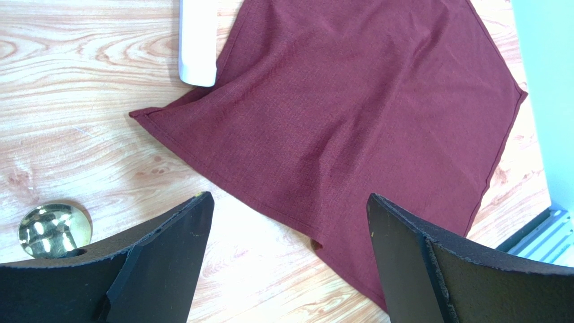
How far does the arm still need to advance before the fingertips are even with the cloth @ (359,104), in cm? roughly 20.8 cm
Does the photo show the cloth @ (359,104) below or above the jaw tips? above
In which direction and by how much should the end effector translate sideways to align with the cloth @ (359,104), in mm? right: 84 mm
